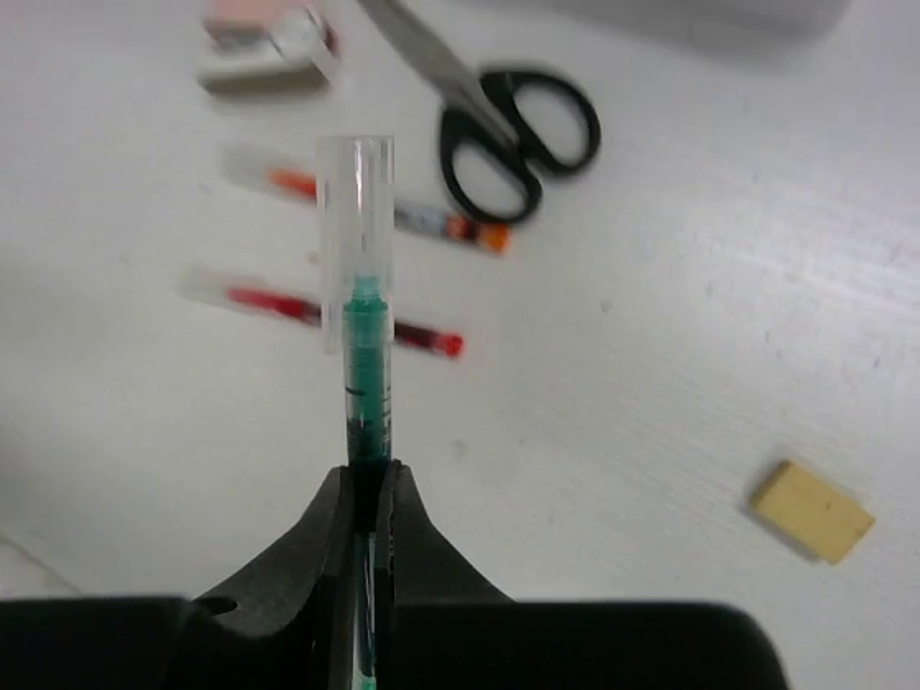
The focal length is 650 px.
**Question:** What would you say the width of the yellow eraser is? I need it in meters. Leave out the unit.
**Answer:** 0.022

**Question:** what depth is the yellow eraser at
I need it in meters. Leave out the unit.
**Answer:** 0.229

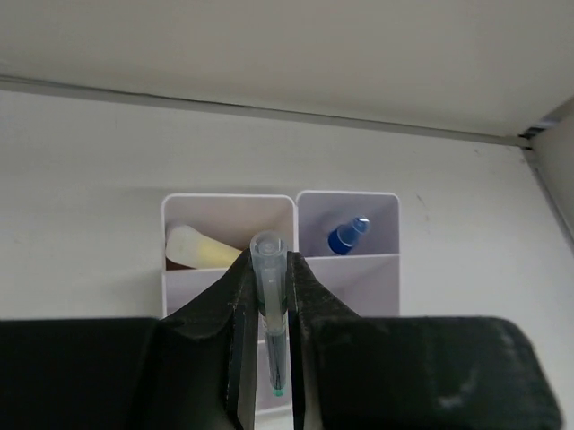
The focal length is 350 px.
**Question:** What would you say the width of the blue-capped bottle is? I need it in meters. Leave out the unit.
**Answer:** 0.020

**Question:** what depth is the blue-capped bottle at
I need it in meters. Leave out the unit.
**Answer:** 0.289

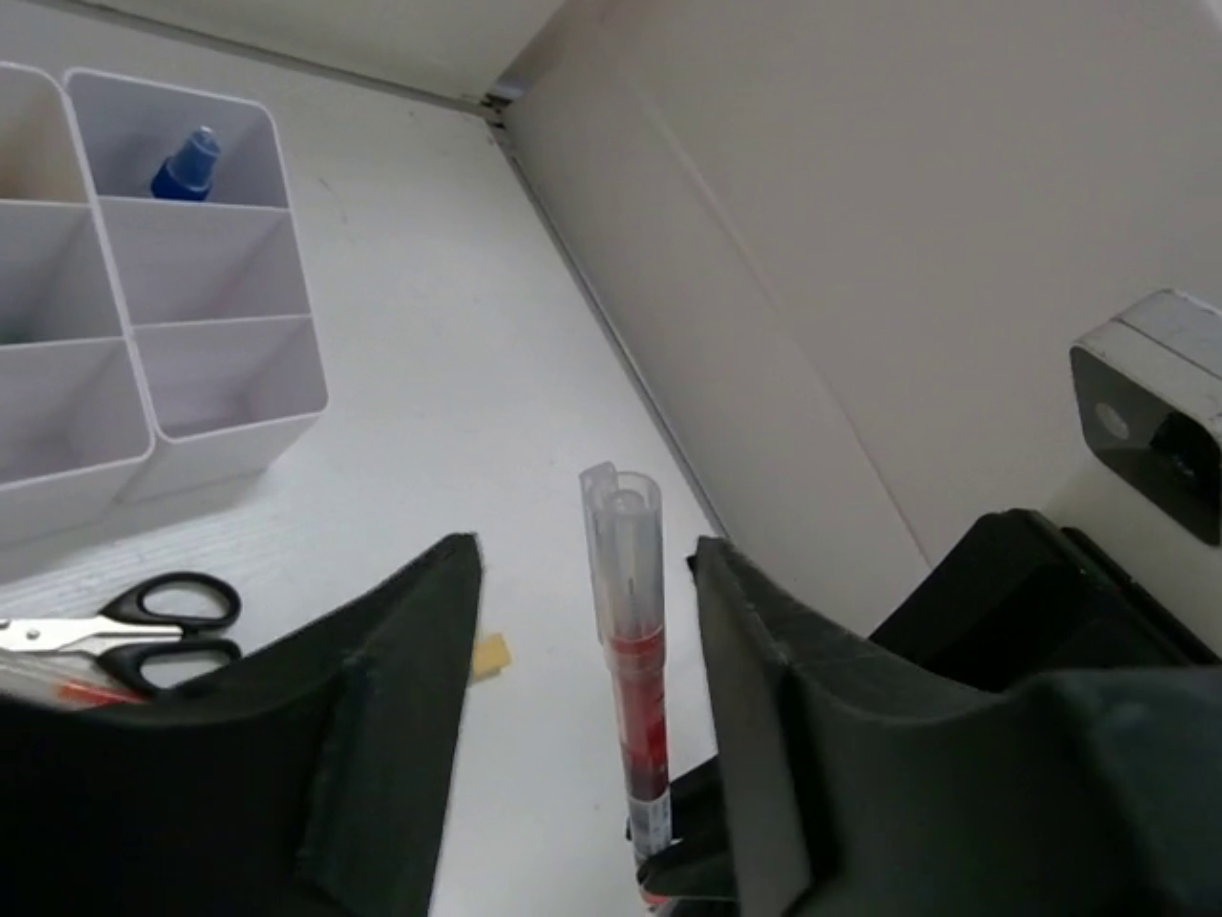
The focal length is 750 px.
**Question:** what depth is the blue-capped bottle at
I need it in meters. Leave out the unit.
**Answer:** 0.350

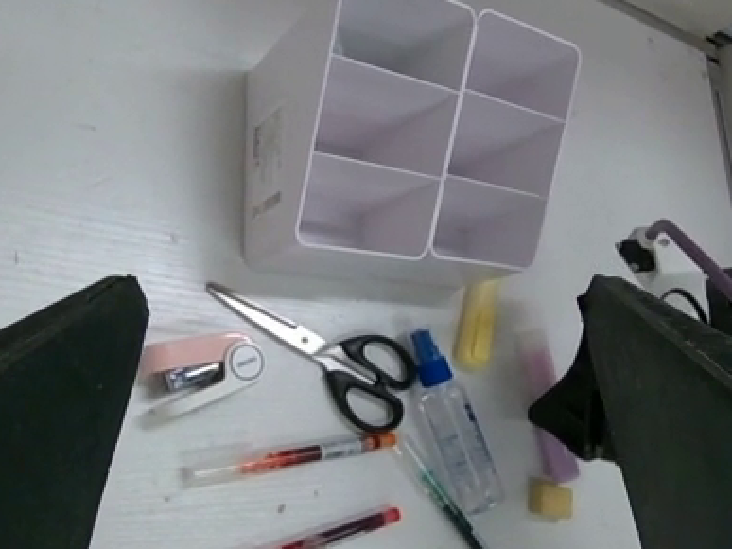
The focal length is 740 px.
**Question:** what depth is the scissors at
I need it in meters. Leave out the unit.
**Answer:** 0.490

